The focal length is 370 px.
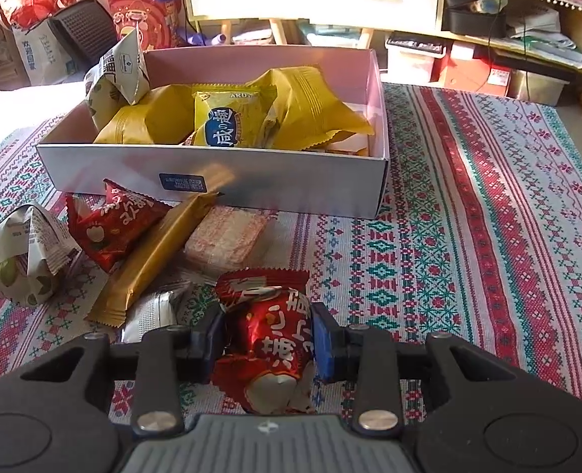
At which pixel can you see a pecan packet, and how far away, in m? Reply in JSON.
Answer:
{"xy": [119, 81], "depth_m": 0.240}

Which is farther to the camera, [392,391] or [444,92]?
[444,92]

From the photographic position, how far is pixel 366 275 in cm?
19.5

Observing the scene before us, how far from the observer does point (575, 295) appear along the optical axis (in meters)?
0.177

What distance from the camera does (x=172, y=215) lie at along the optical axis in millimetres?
200

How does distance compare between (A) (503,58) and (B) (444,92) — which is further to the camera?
(A) (503,58)

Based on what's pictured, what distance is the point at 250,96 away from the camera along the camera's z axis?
0.240 meters

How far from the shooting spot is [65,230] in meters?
0.191

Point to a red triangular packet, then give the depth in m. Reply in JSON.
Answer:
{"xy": [114, 225], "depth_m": 0.182}

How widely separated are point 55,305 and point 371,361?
0.180 metres

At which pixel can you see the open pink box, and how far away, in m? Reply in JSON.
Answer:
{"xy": [215, 175], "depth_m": 0.215}

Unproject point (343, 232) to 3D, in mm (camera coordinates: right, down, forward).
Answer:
(30, -2, 216)

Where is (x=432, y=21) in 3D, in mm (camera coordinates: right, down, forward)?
(407, -595, 876)

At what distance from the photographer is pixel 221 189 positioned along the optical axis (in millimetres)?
222

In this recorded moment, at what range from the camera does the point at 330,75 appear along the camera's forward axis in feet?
1.105

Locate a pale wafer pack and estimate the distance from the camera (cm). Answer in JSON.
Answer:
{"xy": [227, 238], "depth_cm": 18.8}

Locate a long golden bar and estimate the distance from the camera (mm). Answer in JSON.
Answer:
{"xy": [154, 255], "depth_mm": 176}

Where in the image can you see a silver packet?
[149,318]

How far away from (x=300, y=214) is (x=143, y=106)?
0.456 ft

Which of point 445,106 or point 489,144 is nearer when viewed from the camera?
point 489,144

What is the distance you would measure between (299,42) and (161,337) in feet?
3.902

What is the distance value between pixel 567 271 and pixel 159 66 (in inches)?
16.08

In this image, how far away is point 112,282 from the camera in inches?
7.07
